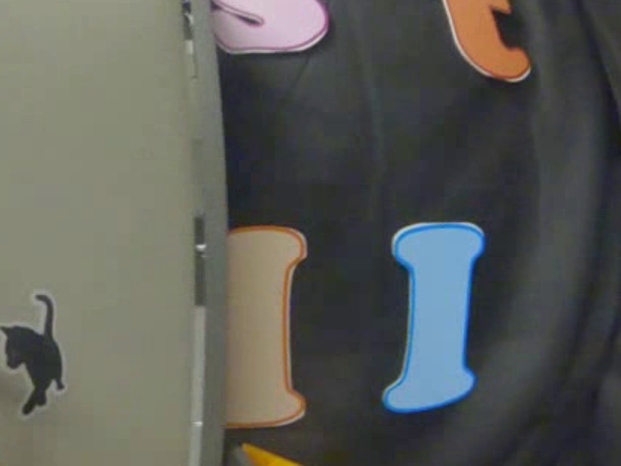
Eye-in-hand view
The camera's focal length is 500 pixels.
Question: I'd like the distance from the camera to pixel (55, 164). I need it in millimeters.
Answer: 199 mm

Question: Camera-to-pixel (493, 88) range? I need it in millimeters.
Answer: 766 mm

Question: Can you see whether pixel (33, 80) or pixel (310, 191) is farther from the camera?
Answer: Pixel (310, 191)

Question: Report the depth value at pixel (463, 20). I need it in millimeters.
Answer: 768 mm

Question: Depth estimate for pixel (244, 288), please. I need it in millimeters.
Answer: 661 mm

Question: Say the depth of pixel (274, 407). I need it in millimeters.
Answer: 660 mm

